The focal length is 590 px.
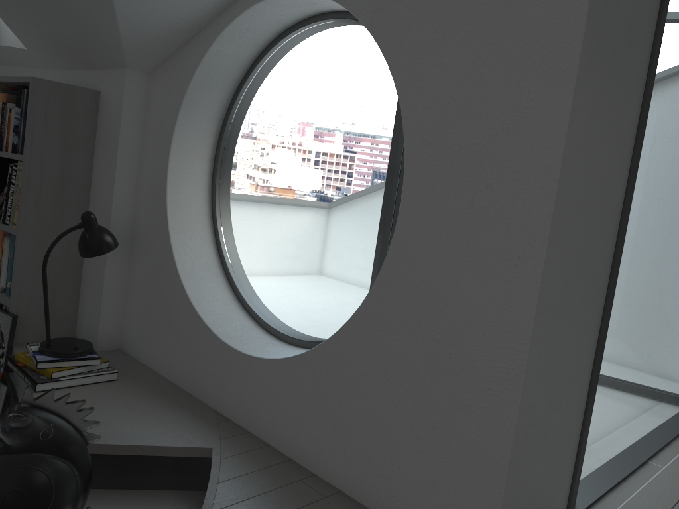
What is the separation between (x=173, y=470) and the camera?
7.22 feet

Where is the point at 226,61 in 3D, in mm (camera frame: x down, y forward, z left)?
(-834, 2802, 539)

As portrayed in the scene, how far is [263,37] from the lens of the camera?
274 centimetres

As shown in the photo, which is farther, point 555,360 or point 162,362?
point 162,362

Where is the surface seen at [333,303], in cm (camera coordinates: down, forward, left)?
(239, 2121, 20)

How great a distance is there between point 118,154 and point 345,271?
63.8ft

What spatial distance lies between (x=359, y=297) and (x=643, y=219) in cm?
1185

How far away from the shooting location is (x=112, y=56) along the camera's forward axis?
9.60 ft

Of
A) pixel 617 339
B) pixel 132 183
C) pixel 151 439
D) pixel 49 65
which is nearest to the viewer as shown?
pixel 151 439

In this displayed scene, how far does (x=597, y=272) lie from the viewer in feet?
6.11

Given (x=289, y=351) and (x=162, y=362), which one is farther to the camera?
(x=162, y=362)

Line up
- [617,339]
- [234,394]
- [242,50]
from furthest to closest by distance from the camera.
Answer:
[617,339] → [242,50] → [234,394]

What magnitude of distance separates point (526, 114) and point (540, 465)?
105cm

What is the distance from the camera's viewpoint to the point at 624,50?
1723 millimetres

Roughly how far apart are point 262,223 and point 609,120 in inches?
790

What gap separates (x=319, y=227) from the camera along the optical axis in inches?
881

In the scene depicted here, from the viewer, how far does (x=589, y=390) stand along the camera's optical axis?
1987mm

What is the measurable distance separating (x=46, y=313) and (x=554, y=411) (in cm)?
215

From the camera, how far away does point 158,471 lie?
219cm

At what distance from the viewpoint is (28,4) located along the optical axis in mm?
2907

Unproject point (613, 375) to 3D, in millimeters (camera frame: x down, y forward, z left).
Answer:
(5416, 22958, -10710)

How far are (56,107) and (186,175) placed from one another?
0.76m

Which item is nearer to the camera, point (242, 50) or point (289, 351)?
point (289, 351)
